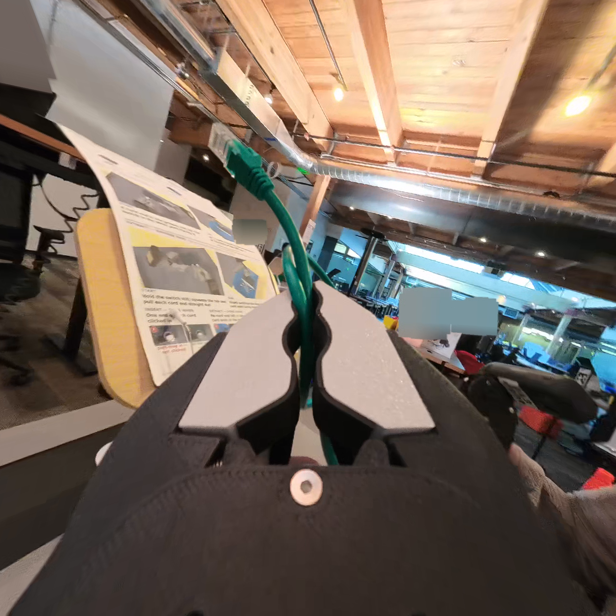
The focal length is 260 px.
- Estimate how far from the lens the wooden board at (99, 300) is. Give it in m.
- 0.25 m.
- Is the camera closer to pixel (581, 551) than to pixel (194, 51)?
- Yes.
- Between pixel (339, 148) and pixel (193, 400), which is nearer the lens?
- Pixel (193, 400).
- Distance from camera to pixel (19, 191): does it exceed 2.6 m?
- No.
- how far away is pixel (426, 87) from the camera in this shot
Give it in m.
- 2.98 m.
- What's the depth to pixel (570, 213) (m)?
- 3.07 m.
